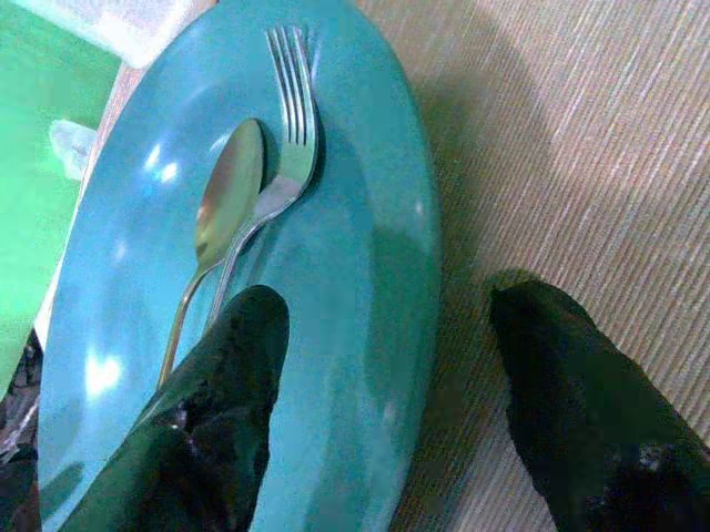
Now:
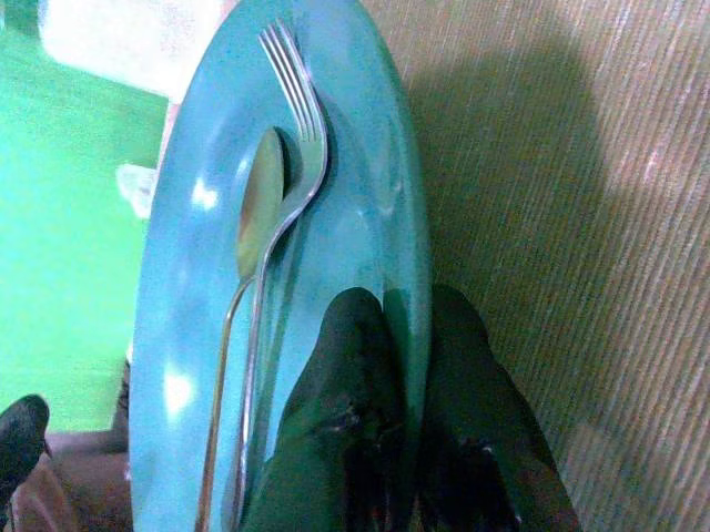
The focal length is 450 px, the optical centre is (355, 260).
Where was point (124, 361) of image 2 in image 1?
[30, 330]
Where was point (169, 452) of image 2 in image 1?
[90, 428]
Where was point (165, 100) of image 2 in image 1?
[118, 59]
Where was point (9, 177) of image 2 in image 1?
out of view
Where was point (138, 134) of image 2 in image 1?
[79, 90]
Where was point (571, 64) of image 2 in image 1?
[535, 121]
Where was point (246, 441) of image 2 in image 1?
hidden
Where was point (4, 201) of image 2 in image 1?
out of view
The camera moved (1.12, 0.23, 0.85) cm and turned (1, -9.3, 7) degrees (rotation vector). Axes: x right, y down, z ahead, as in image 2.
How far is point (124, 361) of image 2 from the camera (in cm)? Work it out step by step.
Same point in image 1: (30, 330)
Lens distortion: small
Corrected for the turn = (30, 330) rotated by (-1, 9.3, -7) degrees = (139, 363)
Shift in x = 139 - 124 = 15 px
Pixels from centre = 139 - 355 = -216 px
Depth = (focal length * move right - pixels from centre * move ahead) / shift = (450 * 1.12 - (-216) * 0.85) / 15 = (504 - (-183.6)) / 15 = 687.6 / 15 = 45.8 cm
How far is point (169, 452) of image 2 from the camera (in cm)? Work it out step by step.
Same point in image 1: (90, 428)
Lens distortion: small
Corrected for the turn = (90, 428) rotated by (-1, 9.3, -7) degrees = (200, 449)
Shift in x = 200 - 169 = 31 px
Pixels from centre = 200 - 355 = -155 px
Depth = (focal length * move right - pixels from centre * move ahead) / shift = (450 * 1.12 - (-155) * 0.85) / 31 = (504 - (-131.75)) / 31 = 635.75 / 31 = 20.5 cm
